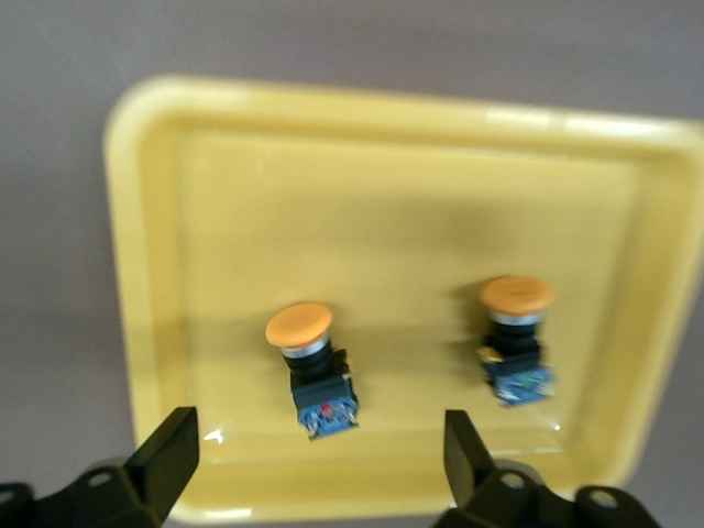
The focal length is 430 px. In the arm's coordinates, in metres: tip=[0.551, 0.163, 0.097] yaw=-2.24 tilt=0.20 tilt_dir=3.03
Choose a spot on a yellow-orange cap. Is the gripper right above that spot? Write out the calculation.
Yellow-orange cap: at (297, 327)
Going straight down, the gripper lands at: (318, 332)
Error right in the image ~ -0.012 m
Error up in the image ~ 0.002 m
Image right, in the arm's axes = (cos(yaw), sin(yaw)) = (cos(-2.24), sin(-2.24)) = (-0.620, -0.784)
Image up, in the arm's axes = (-sin(yaw), cos(yaw)) = (0.784, -0.620)
Move = error right * image right + error up * image up = -0.012 * (-0.620, -0.784) + 0.002 * (0.784, -0.620) = (0.009, 0.008) m
New position = tip + move = (0.551, 0.163) + (0.009, 0.008) = (0.560, 0.171) m
Distance to move = sqrt(0.009**2 + 0.008**2) = 0.012 m
Lined up (within 0.02 m)? 0.012 < 0.02, so yes
